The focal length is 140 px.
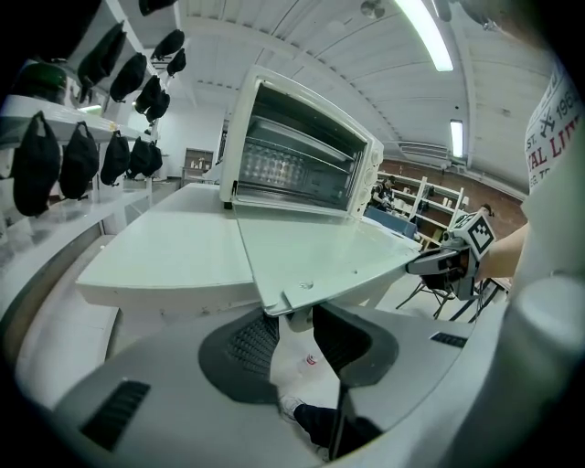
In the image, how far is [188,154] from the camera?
321.8cm

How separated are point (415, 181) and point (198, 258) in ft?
14.573

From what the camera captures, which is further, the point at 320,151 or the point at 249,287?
the point at 320,151

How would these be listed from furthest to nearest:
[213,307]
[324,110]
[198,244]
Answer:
[324,110], [198,244], [213,307]

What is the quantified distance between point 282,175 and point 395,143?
13.923 ft

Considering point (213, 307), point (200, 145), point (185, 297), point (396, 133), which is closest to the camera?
point (185, 297)

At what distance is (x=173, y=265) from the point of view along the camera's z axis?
0.303 feet

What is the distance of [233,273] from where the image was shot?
0.116 meters

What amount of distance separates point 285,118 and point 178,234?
0.977 feet

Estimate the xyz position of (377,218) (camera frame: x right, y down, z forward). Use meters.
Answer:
(1.523, -0.262, 2.287)

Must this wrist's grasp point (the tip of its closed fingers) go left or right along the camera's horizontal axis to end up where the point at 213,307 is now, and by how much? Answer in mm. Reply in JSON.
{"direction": "left", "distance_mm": 83}

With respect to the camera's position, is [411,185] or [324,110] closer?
[324,110]

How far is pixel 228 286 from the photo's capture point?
0.109m

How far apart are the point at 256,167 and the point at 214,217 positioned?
317 millimetres

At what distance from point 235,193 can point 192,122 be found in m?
4.995

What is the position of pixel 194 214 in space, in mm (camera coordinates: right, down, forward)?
(-166, -30, 202)

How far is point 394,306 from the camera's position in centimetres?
127.6

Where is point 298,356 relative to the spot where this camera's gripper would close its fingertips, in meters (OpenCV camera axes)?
(0.021, 0.664, 0.531)

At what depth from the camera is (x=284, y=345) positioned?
27.17 inches

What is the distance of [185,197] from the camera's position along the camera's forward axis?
0.277 m

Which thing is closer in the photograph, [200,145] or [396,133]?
[396,133]

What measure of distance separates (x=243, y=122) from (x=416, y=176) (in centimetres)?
459.9

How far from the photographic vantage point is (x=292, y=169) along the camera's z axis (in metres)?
0.512

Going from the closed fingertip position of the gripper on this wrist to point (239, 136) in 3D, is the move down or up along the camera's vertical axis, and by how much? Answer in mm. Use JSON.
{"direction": "up", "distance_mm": 218}

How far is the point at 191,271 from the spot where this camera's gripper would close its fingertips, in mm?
103

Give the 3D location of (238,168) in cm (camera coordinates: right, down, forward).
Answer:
(-9.9, -11.4, 22.4)

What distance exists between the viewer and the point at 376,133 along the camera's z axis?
9.854 ft
